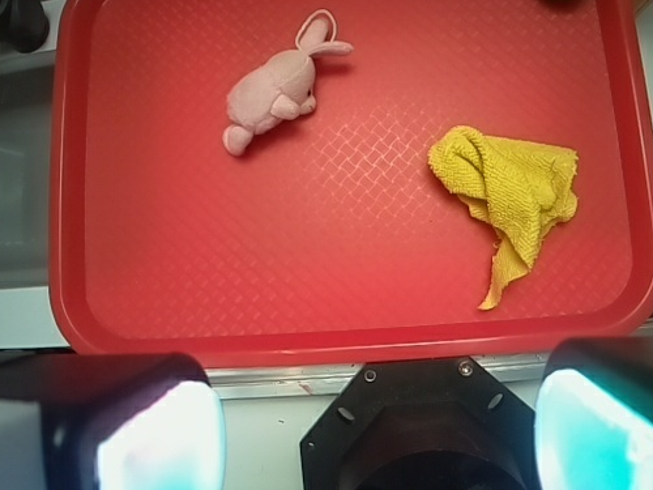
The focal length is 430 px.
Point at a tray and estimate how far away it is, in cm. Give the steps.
Pixel: (294, 258)
Edge pixels: (52, 160), (649, 126)
Size in pixels = √((649 − 52)² + (160 − 126)²) = 598 px
Physical size ≈ 43.8 cm
Distance = focal length × physical size ÷ size in pixels = 430 × 43.8 ÷ 598 = 31.5 cm
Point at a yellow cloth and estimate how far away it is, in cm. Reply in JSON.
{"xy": [509, 200], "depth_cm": 28.4}
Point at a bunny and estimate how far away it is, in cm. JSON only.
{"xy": [274, 94], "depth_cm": 29.5}
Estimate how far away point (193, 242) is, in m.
0.314
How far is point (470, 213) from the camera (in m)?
0.306
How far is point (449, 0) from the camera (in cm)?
32.3
